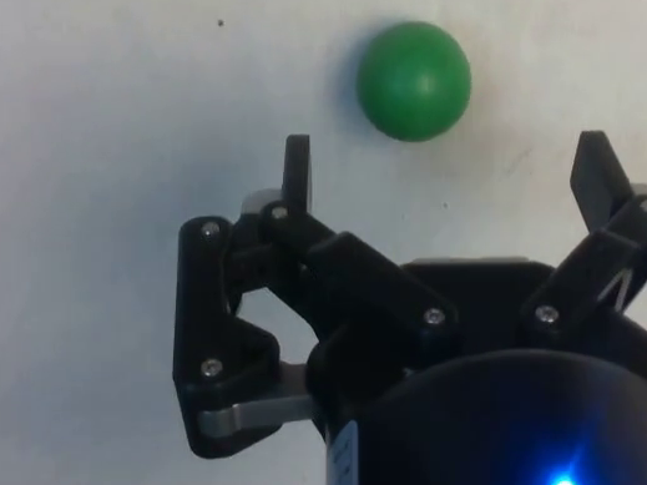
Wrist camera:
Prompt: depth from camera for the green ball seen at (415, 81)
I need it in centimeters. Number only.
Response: 27.0

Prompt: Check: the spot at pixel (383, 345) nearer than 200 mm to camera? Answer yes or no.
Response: Yes.

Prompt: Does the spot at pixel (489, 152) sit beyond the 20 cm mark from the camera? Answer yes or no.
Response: Yes.

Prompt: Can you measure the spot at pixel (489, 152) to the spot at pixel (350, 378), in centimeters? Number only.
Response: 21.5

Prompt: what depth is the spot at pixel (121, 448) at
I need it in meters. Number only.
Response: 0.449

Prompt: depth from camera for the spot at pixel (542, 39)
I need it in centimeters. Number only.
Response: 30.0

